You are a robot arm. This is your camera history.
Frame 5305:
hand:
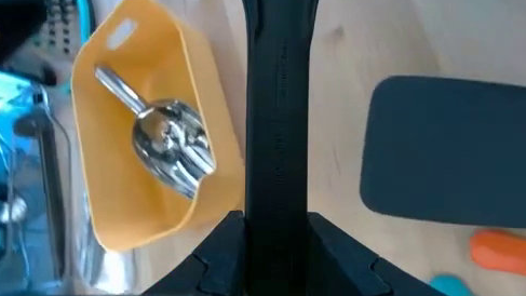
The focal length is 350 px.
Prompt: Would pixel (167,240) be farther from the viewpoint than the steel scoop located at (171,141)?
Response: Yes

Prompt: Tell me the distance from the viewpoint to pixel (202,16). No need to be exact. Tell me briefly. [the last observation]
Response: It's about 36 centimeters away.

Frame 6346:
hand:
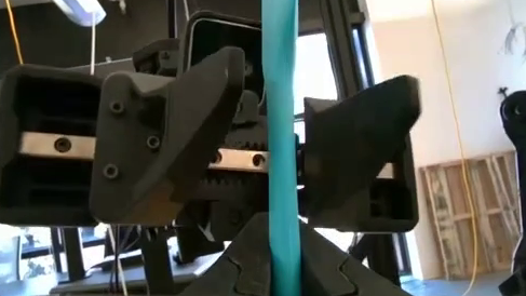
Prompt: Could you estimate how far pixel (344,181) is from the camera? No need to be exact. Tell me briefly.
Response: Its depth is about 15 centimeters.

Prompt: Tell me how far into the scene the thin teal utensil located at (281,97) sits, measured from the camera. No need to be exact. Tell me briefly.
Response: Roughly 9 centimeters from the viewpoint.

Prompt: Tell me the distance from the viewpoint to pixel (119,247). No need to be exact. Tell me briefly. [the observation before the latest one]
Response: Around 29 centimeters.

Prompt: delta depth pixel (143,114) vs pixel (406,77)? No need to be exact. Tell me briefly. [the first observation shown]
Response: 12 centimeters.

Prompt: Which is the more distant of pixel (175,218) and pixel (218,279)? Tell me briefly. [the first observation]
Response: Pixel (175,218) is further away.

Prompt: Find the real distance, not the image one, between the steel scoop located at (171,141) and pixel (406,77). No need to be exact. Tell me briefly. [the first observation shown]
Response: Just about 20 centimeters.

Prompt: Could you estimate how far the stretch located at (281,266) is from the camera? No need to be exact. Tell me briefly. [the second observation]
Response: It's 8 centimeters away.

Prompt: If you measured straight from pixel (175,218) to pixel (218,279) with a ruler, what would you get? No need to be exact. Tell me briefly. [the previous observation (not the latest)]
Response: approx 30 centimeters

